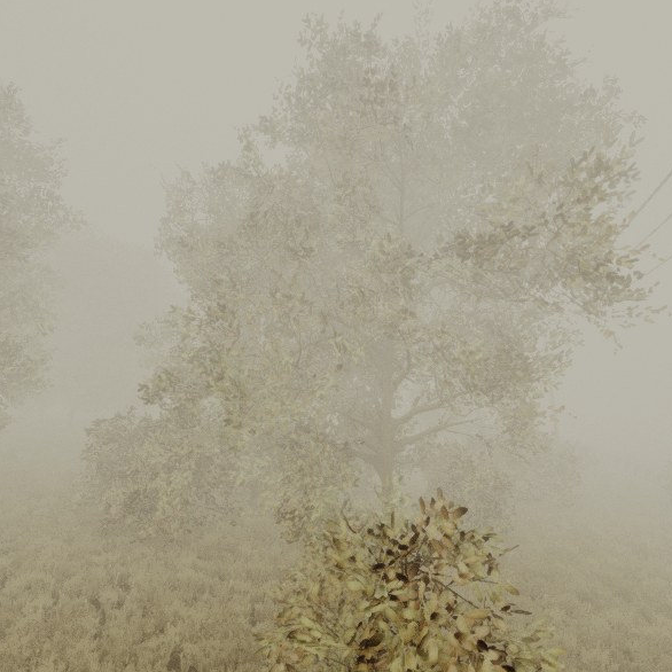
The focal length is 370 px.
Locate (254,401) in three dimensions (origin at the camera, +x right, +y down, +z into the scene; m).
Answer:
(-1.80, 1.45, 7.93)

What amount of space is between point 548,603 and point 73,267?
3155 cm

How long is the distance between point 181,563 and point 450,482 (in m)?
8.84

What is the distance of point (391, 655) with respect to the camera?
3.06 metres

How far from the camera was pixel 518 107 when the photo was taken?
10.7m

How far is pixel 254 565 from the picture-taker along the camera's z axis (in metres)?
8.67

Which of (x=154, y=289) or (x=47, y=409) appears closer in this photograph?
(x=154, y=289)

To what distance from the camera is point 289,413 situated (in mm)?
8318

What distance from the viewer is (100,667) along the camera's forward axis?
5.60 meters

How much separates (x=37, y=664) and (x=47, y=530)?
15.7 ft

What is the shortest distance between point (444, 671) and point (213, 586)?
284 inches

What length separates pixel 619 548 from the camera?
40.8 ft

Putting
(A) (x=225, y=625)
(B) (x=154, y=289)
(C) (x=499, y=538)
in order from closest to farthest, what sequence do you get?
1. (C) (x=499, y=538)
2. (A) (x=225, y=625)
3. (B) (x=154, y=289)

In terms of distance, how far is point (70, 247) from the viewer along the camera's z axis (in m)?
25.9

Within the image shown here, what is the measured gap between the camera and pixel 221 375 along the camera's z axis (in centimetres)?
758

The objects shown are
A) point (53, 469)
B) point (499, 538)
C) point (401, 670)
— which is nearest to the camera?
point (401, 670)

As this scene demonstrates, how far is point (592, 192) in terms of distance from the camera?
548 cm

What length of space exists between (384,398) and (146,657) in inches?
329

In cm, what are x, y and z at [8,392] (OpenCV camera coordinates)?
(-1056, 184, 1154)

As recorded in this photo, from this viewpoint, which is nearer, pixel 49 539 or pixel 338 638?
pixel 338 638

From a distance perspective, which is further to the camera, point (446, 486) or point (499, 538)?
point (446, 486)

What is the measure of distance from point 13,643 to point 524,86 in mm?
15836

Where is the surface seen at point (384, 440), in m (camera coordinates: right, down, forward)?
(1.52, 3.34, 11.60)
